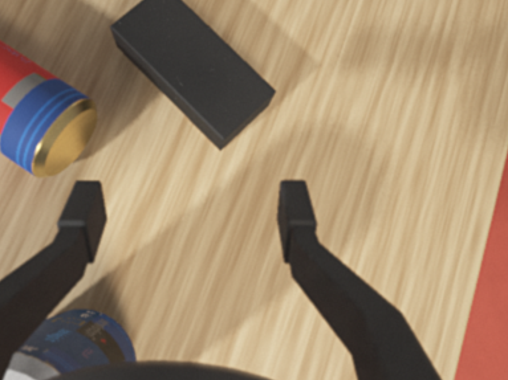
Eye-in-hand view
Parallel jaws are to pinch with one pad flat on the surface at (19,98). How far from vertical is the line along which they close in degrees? approx. 5°
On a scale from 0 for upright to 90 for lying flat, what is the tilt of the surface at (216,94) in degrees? approx. 90°
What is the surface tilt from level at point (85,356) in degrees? approx. 90°
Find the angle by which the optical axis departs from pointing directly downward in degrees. approx. 11°
